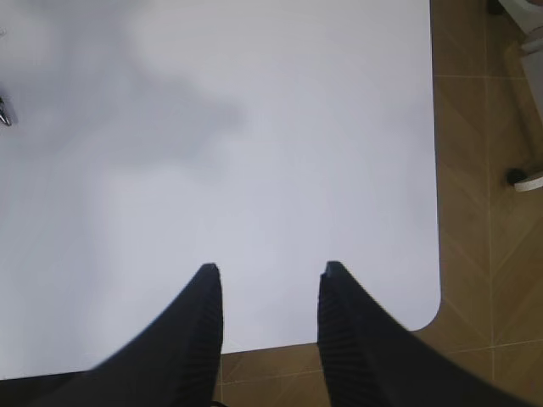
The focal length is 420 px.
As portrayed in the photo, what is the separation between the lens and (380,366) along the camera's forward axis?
0.070 meters

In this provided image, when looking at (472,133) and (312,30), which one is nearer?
(312,30)

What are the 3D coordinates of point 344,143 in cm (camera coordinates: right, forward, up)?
(6.3, 36.8, 3.9)

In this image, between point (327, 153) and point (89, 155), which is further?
point (327, 153)

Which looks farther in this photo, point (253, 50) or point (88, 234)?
point (253, 50)

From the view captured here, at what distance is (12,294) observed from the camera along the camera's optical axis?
309 mm

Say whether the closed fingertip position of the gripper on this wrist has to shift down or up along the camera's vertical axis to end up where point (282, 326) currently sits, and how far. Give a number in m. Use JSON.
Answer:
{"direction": "down", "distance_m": 0.094}

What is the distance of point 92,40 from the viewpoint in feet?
1.058

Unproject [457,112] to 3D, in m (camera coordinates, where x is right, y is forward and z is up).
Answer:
(0.509, 1.155, 0.207)

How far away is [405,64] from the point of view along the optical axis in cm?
38.2

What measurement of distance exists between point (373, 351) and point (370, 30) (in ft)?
1.153

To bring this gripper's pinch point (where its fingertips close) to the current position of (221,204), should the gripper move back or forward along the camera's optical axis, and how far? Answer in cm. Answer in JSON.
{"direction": "forward", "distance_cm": 22.2}

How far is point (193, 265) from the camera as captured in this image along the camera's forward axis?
1.110ft

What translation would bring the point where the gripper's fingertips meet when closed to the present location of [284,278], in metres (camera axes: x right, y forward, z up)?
(0.011, 0.234, -0.053)

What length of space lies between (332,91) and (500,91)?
3.374ft

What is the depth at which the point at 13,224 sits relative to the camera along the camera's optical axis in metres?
0.309

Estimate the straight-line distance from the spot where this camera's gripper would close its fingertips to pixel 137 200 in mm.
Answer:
234

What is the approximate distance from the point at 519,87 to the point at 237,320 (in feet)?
3.923

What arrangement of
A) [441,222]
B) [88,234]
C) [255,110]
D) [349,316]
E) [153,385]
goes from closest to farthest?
[153,385]
[349,316]
[88,234]
[255,110]
[441,222]

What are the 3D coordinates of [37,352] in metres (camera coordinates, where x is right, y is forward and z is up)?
(-0.175, 0.312, -0.123)

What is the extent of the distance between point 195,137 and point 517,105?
1.165m

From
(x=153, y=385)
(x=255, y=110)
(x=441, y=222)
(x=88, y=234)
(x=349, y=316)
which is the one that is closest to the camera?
(x=153, y=385)

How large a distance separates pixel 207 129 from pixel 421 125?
0.641 ft

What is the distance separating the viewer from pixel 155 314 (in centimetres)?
33.2

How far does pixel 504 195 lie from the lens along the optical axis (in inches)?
46.61

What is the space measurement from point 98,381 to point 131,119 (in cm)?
28.9

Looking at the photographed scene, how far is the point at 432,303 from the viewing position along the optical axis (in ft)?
1.267
